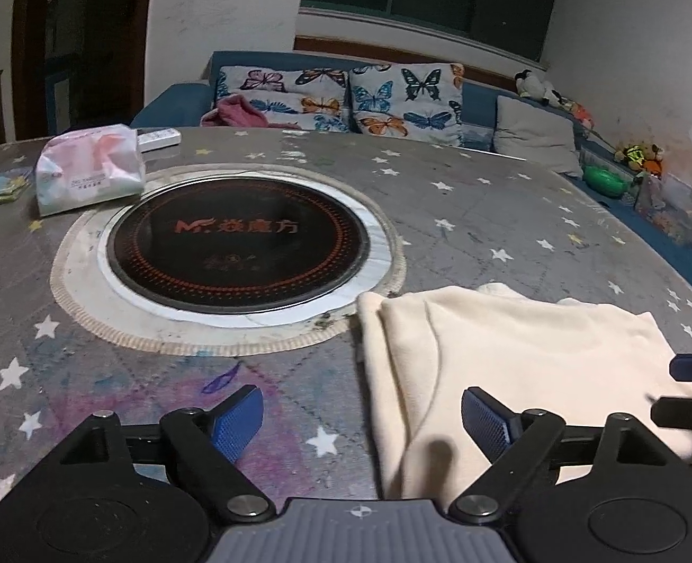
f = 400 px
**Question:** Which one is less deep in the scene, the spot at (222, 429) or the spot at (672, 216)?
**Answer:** The spot at (222, 429).

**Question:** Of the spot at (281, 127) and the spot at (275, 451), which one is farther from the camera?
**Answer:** The spot at (281, 127).

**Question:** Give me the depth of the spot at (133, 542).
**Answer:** Around 1.6 inches.

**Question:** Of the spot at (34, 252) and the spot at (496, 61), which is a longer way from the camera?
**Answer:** The spot at (496, 61).

